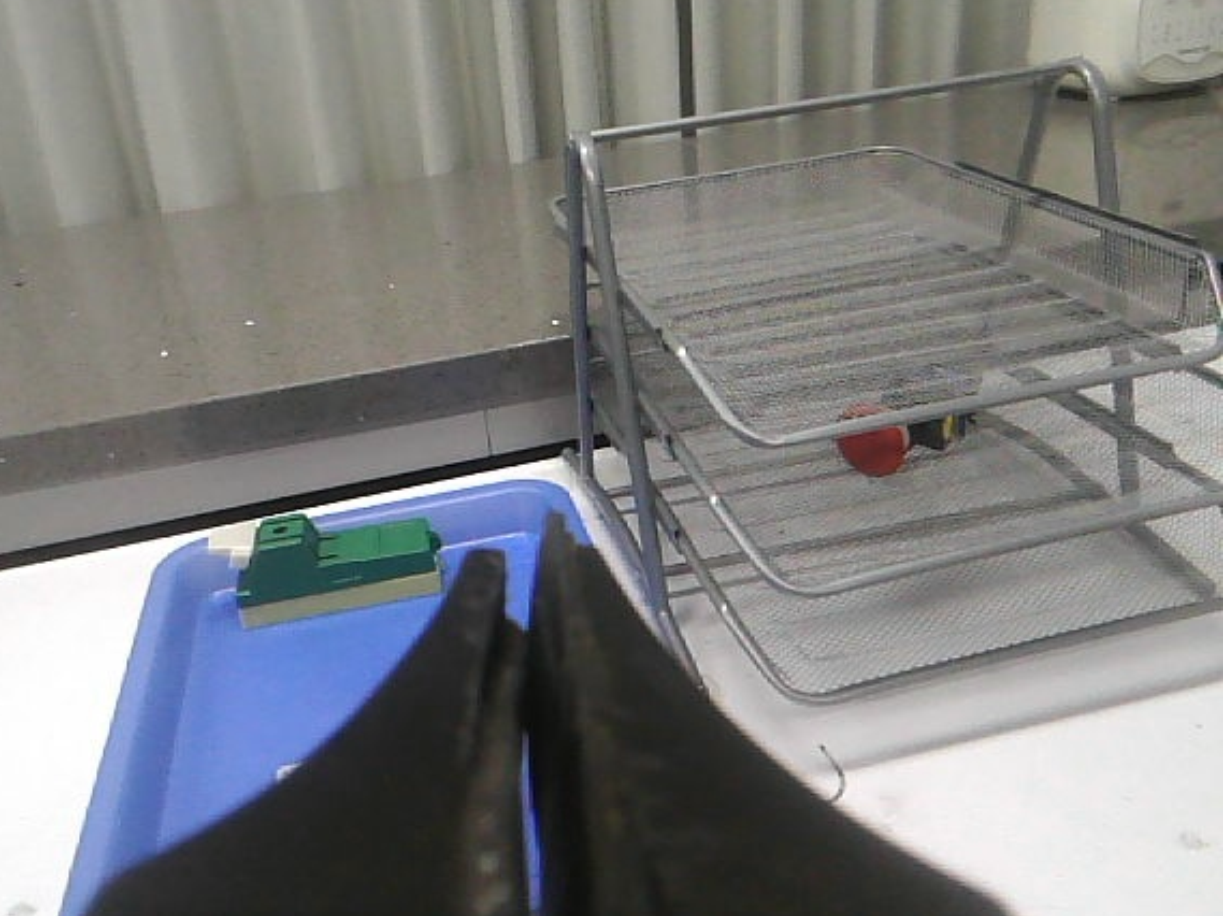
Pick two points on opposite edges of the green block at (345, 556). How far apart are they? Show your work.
True span ≈ 11.6 cm
Endpoints: (239, 577), (437, 539)
Span in the image = √((437 - 239)² + (577 - 539)²) = 202 px
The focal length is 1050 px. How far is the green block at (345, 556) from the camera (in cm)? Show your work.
Distance = focal length · true span / span in the image = 1050 · 11.6 / 202 = 60.3 cm
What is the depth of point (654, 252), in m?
0.709
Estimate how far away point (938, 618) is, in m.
0.561
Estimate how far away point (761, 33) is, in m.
1.312
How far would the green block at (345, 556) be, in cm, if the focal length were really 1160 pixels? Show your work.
Distance = focal length · true span / span in the image = 1160 · 11.6 / 202 = 66.6 cm
